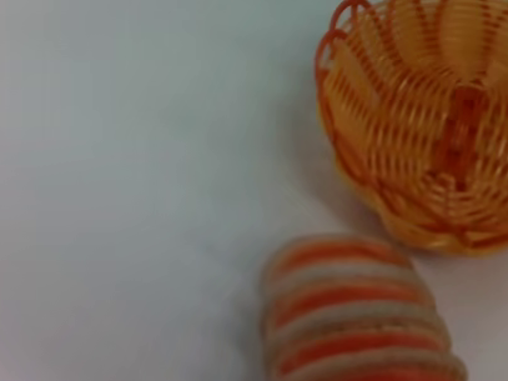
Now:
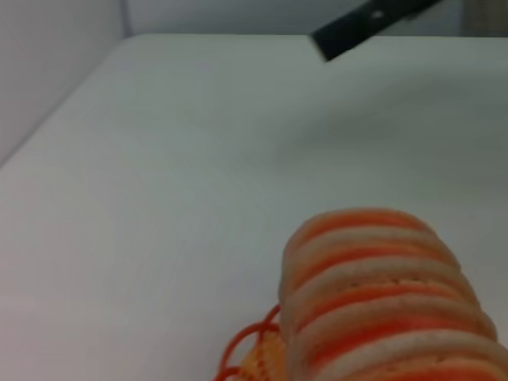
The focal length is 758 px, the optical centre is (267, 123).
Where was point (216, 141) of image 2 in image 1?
out of view
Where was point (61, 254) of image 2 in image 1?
out of view
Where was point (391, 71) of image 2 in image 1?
out of view
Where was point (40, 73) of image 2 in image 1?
out of view
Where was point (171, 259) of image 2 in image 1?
out of view
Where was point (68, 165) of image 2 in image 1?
out of view
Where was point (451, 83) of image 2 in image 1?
out of view
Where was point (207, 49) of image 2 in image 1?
out of view
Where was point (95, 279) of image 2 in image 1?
out of view
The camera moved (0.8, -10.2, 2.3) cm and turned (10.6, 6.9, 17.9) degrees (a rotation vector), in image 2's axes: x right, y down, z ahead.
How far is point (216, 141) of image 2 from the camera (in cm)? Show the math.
Match in image 1: out of view, so can't triangulate
Estimated depth ~ 60.2 cm
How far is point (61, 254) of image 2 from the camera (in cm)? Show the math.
Match in image 1: out of view, so can't triangulate
Estimated depth ~ 49.1 cm
